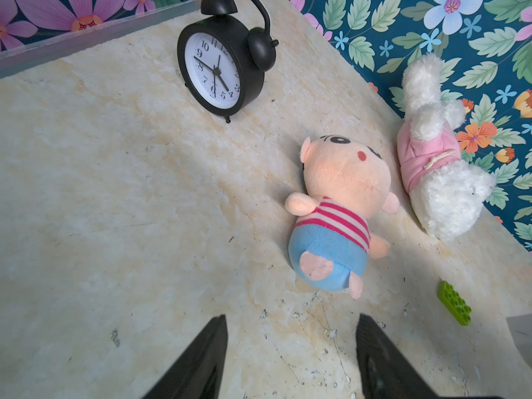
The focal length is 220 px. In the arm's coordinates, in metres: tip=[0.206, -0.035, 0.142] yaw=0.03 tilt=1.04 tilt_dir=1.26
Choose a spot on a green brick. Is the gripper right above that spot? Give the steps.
Green brick: pixel (451, 300)
Going straight down, the gripper lands at: (219, 326)
Error right in the picture: about 0.358 m
Error up in the picture: about 0.033 m
Picture right, in the arm's axes = (cos(yaw), sin(yaw)) = (cos(0.03), sin(0.03)) = (1.000, 0.030)
Picture up, in the arm's axes = (-sin(yaw), cos(yaw)) = (-0.030, 1.000)
Move = error right * picture right + error up * picture up = 0.358 * (1.000, 0.030) + 0.033 * (-0.030, 1.000) = (0.357, 0.044) m
Target = tip + move = (0.206, -0.035) + (0.357, 0.044) = (0.563, 0.009) m
Distance to move = sqrt(0.357^2 + 0.044^2) = 0.360 m
Lined up (within 0.02 m)? 0.360 >= 0.02, so no
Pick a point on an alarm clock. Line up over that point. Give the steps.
Alarm clock: pixel (227, 54)
Going straight down, the gripper lands at: (219, 326)
Error right in the picture: about -0.044 m (measured in the arm's xy plane; from this camera angle, the point appears right of the landing spot)
Error up in the picture: about 0.227 m
Picture right, in the arm's axes = (cos(yaw), sin(yaw)) = (cos(0.03), sin(0.03)) = (1.000, 0.030)
Picture up, in the arm's axes = (-sin(yaw), cos(yaw)) = (-0.030, 1.000)
Move = error right * picture right + error up * picture up = -0.044 * (1.000, 0.030) + 0.227 * (-0.030, 1.000) = (-0.051, 0.226) m
Target = tip + move = (0.206, -0.035) + (-0.051, 0.226) = (0.155, 0.191) m
Distance to move = sqrt((-0.051)^2 + 0.226^2) = 0.232 m
Lined up to begin with (within 0.02 m)? 0.232 >= 0.02, so no
